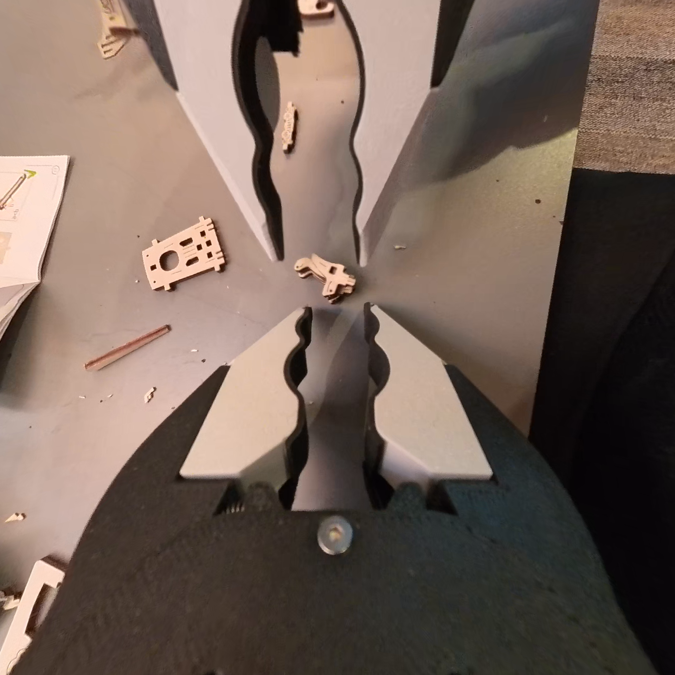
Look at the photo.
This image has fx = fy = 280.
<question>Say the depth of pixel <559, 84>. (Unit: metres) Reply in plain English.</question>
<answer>0.156 meters.</answer>
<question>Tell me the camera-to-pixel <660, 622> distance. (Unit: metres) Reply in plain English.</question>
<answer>It's roughly 0.101 meters from the lens.</answer>
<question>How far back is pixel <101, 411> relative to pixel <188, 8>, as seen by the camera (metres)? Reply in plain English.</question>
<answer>0.095 meters more distance.</answer>
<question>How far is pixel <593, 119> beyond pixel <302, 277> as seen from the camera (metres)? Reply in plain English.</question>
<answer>Around 0.674 meters, I think.</answer>
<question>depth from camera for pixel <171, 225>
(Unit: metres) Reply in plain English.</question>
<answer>Pixel <171, 225> sits about 0.178 meters away.</answer>
